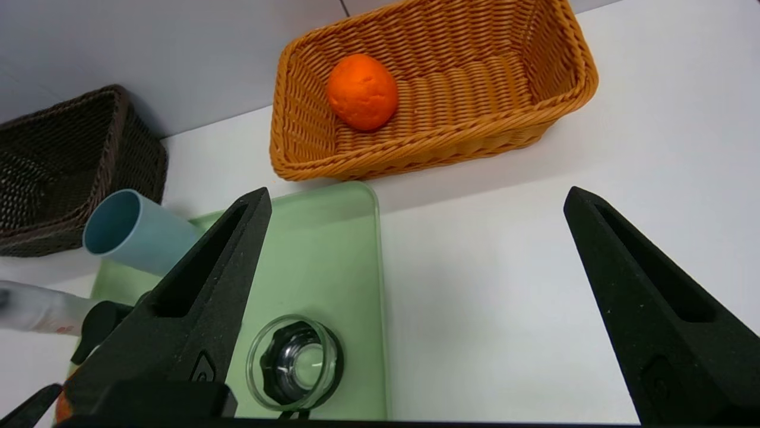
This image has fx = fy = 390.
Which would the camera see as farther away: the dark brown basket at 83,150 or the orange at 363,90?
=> That would be the dark brown basket.
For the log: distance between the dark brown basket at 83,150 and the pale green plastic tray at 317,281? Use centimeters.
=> Around 44.8 cm.
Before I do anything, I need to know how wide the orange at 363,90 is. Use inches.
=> Approximately 3.0 in.
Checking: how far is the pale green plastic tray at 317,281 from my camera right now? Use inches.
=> That's 15.8 in.
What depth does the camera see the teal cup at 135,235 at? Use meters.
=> Depth: 0.366 m.
